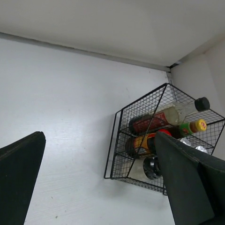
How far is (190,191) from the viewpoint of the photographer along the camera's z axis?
0.088 meters

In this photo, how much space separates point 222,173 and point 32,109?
0.494m

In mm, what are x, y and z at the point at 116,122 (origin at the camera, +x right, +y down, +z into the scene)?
(13, 34, 625)

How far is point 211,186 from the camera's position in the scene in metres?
0.071

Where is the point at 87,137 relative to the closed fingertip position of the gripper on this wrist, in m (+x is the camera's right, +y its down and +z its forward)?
(-0.064, 0.057, 0.402)

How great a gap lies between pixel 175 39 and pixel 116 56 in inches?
9.08

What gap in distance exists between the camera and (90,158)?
534 millimetres

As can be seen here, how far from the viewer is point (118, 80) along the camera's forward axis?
695mm

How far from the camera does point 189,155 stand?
3.61 inches

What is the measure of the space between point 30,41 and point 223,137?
80.6cm

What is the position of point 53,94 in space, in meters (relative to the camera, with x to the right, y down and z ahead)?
(-0.174, -0.053, 0.534)

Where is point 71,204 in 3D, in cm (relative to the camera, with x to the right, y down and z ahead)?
(-10.6, 23.7, 46.3)

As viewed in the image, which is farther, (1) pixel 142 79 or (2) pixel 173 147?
(1) pixel 142 79

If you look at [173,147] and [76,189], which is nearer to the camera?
[173,147]

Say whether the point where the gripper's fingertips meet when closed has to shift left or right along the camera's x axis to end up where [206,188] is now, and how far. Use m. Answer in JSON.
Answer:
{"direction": "right", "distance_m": 0.049}

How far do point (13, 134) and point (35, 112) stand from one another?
80 millimetres

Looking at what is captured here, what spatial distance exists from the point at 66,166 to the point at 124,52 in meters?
0.481

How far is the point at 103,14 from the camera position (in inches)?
20.73

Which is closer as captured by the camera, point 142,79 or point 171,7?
point 171,7

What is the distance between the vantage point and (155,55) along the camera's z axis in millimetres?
796

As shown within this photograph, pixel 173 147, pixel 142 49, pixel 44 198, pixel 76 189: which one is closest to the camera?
pixel 173 147

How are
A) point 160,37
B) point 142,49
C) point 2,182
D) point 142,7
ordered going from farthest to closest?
point 142,49 > point 160,37 > point 142,7 > point 2,182

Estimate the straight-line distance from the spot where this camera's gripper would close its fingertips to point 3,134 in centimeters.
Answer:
38.0

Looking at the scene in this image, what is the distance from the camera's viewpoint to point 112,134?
60.1cm

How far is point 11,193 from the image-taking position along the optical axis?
0.096 m

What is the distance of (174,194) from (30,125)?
442 millimetres

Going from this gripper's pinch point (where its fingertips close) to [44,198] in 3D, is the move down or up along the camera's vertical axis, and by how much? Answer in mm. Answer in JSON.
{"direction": "down", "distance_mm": 189}
